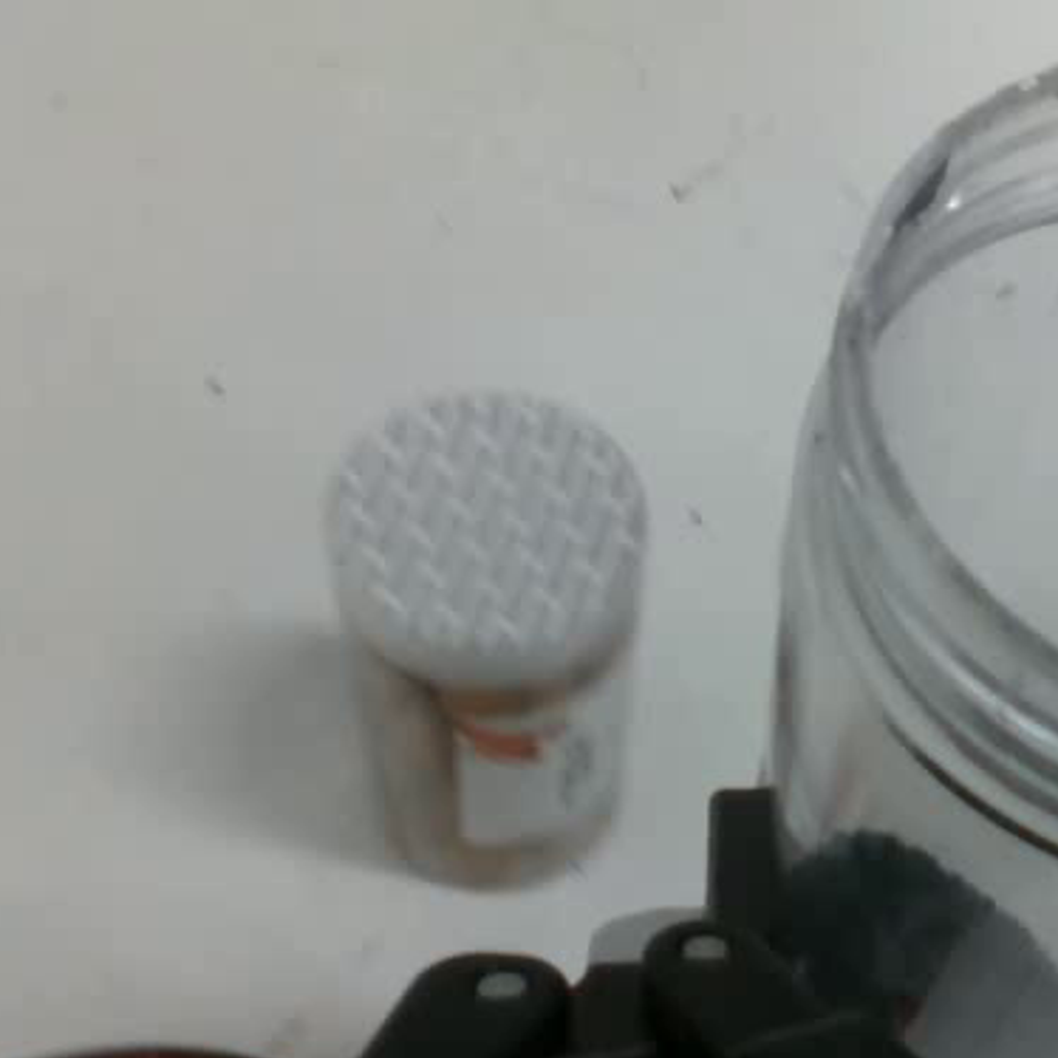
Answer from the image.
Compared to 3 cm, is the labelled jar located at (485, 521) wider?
Yes.
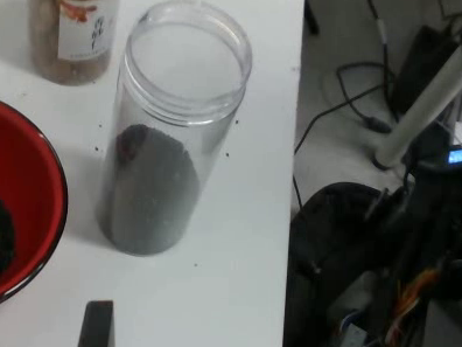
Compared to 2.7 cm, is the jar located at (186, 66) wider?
Yes.
